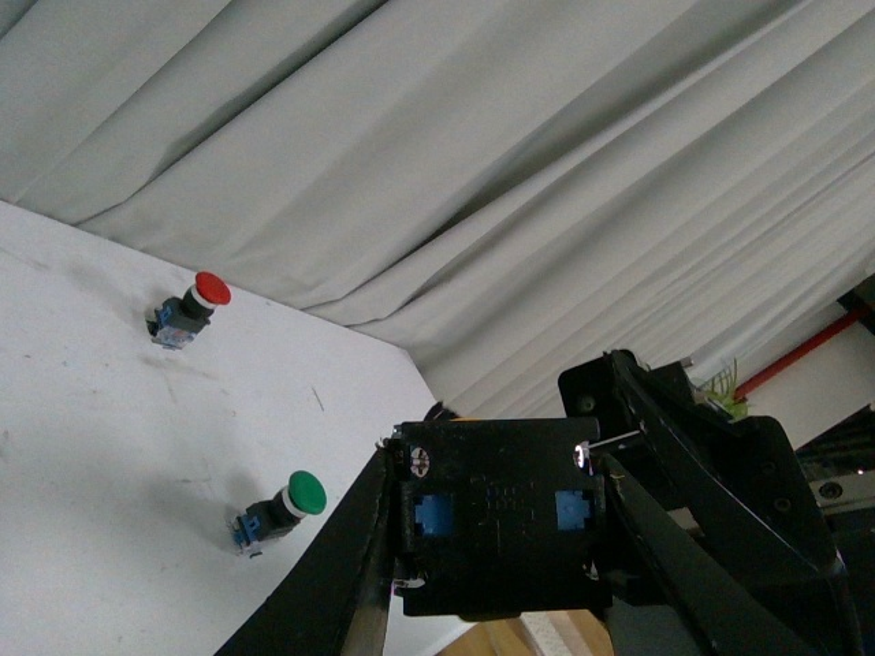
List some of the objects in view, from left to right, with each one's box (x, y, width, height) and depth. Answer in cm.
- white curtain: [0, 0, 875, 417]; 76.8 cm
- red push button: [196, 271, 35, 34]; 50.2 cm
- green push button: [288, 472, 39, 43]; 43.5 cm

